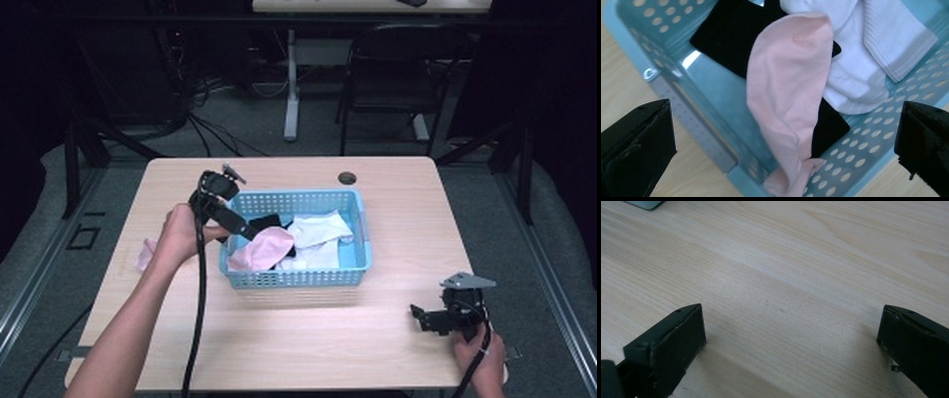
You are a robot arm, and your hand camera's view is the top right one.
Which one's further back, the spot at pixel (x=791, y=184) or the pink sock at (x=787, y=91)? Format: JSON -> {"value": "pink sock at (x=787, y=91)"}
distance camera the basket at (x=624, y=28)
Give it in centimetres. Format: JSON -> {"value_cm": 14.9}
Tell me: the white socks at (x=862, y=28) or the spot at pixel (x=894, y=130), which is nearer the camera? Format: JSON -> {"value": "spot at pixel (x=894, y=130)"}
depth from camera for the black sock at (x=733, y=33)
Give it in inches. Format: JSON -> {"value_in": 9.1}
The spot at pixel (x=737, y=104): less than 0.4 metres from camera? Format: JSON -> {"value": true}
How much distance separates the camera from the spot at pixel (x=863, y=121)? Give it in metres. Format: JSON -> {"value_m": 0.228}
